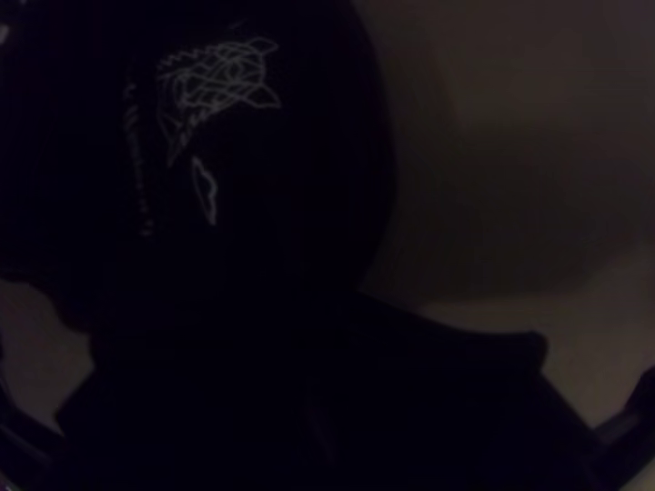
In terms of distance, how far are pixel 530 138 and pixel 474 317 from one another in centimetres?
8.0

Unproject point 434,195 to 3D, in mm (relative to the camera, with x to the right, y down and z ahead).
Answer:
(42, -19, 116)

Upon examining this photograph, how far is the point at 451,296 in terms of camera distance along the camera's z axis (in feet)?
0.376

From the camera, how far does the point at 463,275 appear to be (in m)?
0.114

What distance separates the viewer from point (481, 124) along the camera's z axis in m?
0.112

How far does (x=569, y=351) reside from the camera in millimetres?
105

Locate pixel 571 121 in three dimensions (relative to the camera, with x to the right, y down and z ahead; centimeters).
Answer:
(11.6, -5.4, 10.4)

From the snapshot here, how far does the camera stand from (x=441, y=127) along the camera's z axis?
11.5cm

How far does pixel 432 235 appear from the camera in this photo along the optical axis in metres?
0.116

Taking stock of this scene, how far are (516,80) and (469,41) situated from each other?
2.9cm

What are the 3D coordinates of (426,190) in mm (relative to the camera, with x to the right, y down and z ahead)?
(39, -21, 116)

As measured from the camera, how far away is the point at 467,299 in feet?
0.373

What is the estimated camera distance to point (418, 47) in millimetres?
116

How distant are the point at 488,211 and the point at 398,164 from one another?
1.63 inches

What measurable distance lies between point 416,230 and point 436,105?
53 millimetres

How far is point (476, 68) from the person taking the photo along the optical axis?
11.2cm

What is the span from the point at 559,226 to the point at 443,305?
0.062 meters

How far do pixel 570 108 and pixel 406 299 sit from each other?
0.120m
